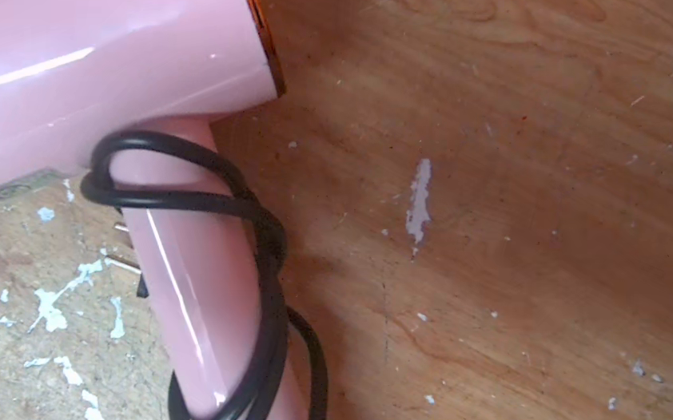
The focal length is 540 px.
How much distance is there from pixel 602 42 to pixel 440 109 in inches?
2.40

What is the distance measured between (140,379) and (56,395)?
3.4 cm

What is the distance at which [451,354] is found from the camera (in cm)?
21.0

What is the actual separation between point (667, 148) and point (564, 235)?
0.150ft

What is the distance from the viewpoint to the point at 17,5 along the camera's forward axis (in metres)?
0.123

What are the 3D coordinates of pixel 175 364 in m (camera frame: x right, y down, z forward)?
(-0.049, 0.042, 0.157)

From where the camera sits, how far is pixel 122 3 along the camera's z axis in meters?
0.125

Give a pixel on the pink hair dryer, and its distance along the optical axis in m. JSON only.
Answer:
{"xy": [69, 25], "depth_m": 0.125}

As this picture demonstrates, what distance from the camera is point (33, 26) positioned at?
0.124m

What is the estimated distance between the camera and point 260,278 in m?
0.160

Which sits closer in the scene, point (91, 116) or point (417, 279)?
point (91, 116)

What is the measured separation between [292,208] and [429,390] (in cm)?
7.8

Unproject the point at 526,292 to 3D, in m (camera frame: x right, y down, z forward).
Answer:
(0.065, 0.026, 0.211)

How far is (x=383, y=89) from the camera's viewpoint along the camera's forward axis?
20.3 centimetres

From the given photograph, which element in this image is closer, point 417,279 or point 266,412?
point 266,412

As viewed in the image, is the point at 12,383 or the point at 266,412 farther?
the point at 12,383

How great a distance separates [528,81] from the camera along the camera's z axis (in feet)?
0.682

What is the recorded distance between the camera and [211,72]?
0.139 meters
